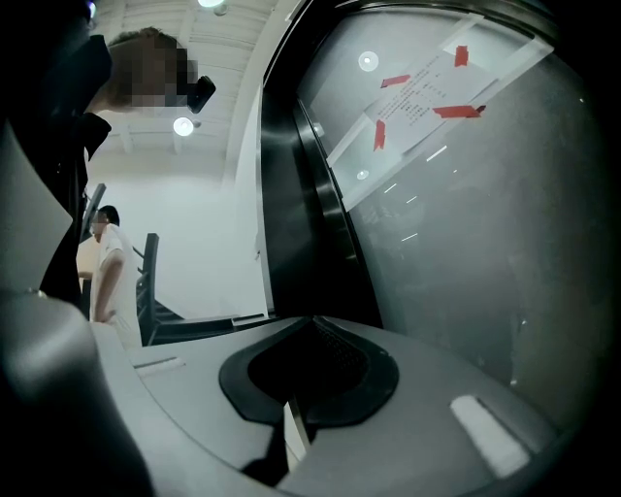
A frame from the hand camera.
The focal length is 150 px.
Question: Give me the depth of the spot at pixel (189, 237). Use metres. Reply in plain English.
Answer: About 2.86 meters.

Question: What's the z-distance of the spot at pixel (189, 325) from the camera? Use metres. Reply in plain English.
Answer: It's 1.73 meters away.

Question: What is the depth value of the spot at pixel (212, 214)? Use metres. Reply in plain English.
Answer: Around 3.31 meters.

